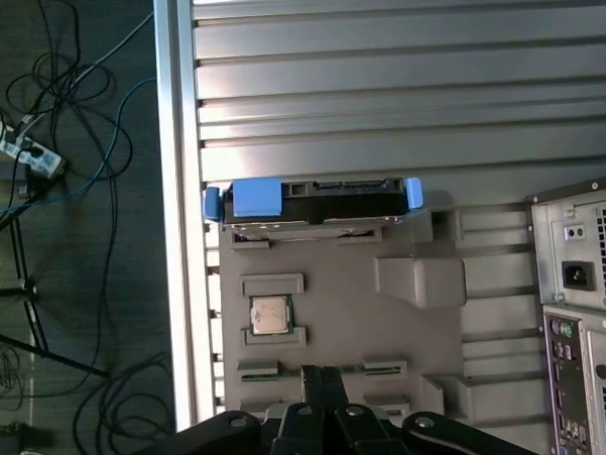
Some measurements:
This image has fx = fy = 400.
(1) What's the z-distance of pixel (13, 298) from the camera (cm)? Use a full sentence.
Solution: Pixel (13, 298) appears at a camera distance of 116.3cm.
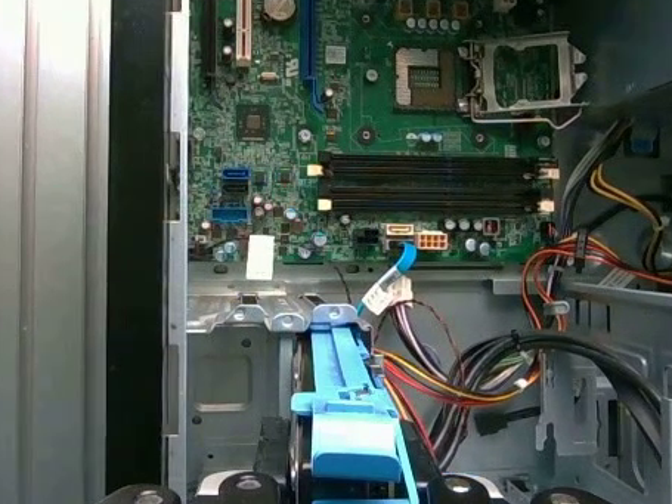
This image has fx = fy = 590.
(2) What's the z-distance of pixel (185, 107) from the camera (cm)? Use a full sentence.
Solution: Pixel (185, 107) appears at a camera distance of 21.0cm.
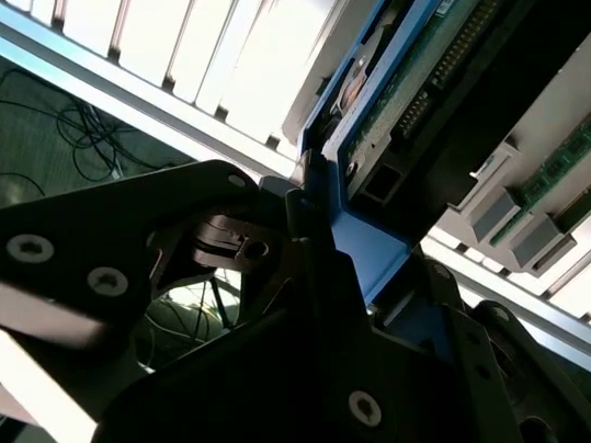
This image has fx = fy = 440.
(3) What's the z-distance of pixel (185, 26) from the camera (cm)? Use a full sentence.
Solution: Pixel (185, 26) appears at a camera distance of 27.7cm.
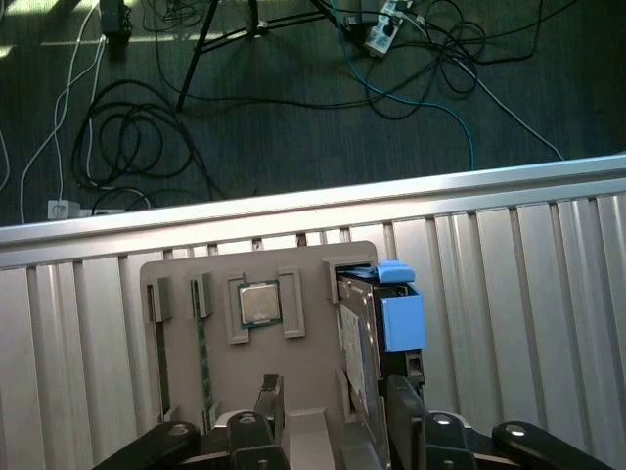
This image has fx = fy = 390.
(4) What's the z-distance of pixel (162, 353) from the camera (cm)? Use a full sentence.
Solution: Pixel (162, 353) appears at a camera distance of 32.5cm.
